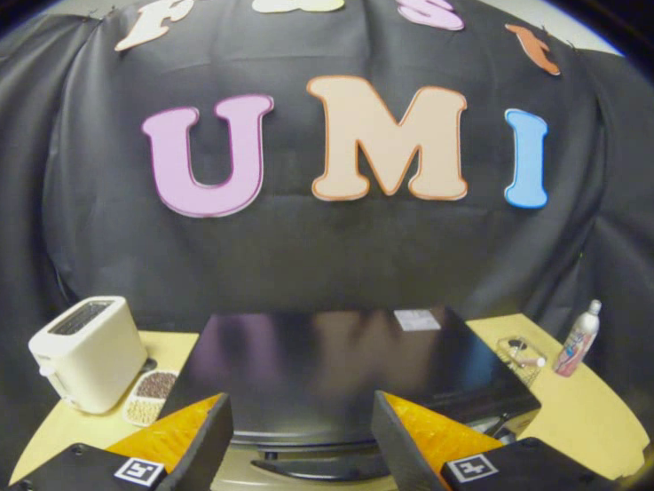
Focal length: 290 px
Prompt: Can you measure the white toaster at x=87, y=352 to the toaster oven at x=347, y=372, in metres?
Response: 0.38 m

Prompt: Work out how far the spot at x=130, y=390 is from the spot at x=465, y=444. Use metres.
Response: 0.53 m

Prompt: Depth difference? the spot at x=285, y=238 vs. the toaster oven at x=347, y=372. Use metres.
Response: 0.38 m

Prompt: Report the depth value at the white toaster at x=87, y=352. Use metres.
Response: 0.29 m

Prompt: From the camera's point of view, which is nearer: the spot at x=484, y=331 or the spot at x=130, y=390?
Response: the spot at x=130, y=390

Prompt: Tell me the distance from the viewpoint to the spot at x=477, y=183. Use metres.
Response: 0.60 m

Prompt: Roughly how far is the spot at x=285, y=238 from the spot at x=484, y=331 in the actual scene, in metres?
Response: 0.55 m

Prompt: Compared with the spot at x=465, y=444, is the spot at x=127, y=283 closer to the camera? Yes or no?
Response: no

